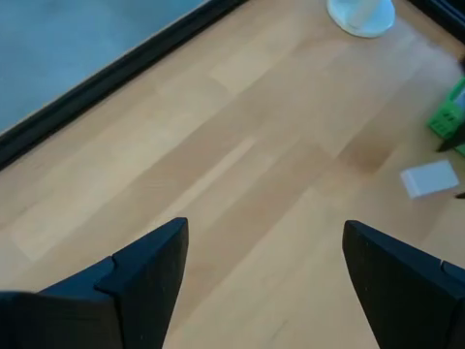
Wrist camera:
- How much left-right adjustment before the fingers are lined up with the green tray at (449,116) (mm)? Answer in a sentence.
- Taken left-right from the claw, the green tray is located 259 mm right.
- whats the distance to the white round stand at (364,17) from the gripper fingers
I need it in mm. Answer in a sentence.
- The white round stand lies roughly 433 mm from the fingertips.
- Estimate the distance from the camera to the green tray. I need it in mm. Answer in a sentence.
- From where the picture was taken, the green tray is about 393 mm away.
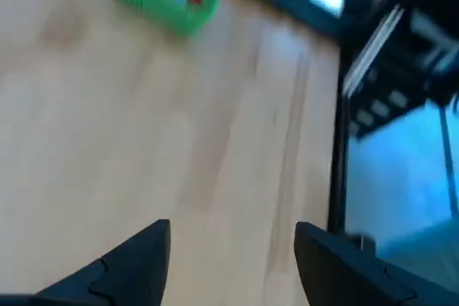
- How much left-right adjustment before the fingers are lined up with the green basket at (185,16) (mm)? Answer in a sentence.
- Taken left-right from the claw, the green basket is located 37 mm left.
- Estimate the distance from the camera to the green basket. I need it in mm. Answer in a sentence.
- From where the picture was taken, the green basket is about 462 mm away.
